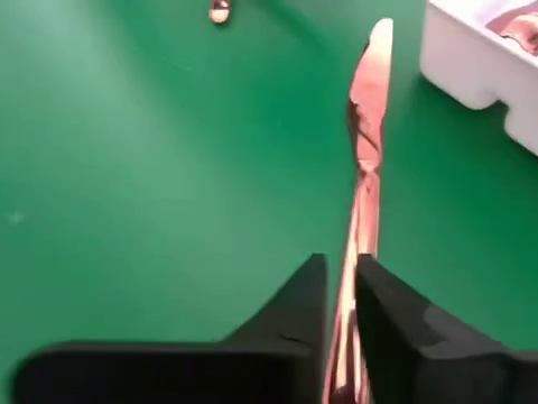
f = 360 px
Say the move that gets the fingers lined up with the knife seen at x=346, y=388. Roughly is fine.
3 mm to the right / 44 mm down.
